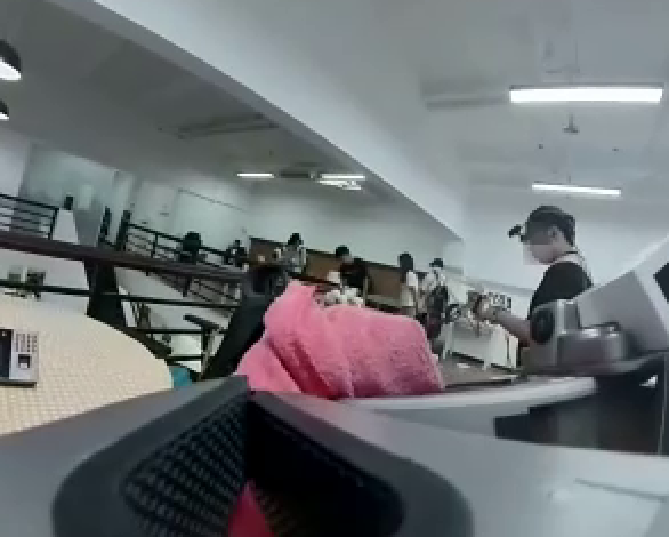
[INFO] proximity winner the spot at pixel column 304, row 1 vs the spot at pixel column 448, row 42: The spot at pixel column 304, row 1
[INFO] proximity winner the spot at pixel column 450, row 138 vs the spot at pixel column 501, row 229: The spot at pixel column 450, row 138
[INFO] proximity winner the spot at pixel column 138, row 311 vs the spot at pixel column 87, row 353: The spot at pixel column 87, row 353
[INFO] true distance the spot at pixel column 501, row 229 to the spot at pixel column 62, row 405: 7.40 meters
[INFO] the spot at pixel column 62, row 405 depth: 0.63 meters
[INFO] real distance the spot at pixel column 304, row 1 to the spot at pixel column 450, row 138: 3.93 meters
